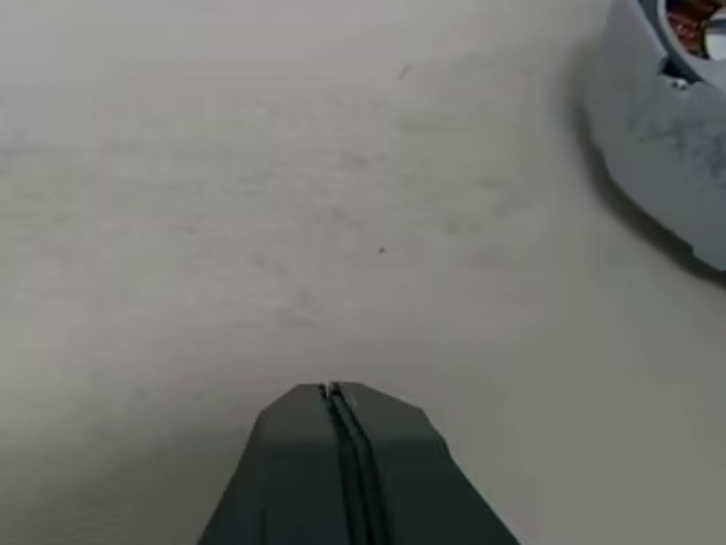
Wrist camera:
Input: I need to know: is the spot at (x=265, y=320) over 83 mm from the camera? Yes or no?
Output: Yes.
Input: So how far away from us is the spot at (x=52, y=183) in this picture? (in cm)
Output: The camera is 14.4 cm from the spot at (x=52, y=183).
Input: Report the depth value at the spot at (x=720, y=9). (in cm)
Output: The depth is 16.8 cm.
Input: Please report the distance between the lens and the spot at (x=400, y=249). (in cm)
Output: Roughly 14.2 cm from the viewpoint.
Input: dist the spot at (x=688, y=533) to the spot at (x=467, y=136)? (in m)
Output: 0.086 m or so.
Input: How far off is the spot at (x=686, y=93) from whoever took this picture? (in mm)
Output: I'd estimate 142 mm.
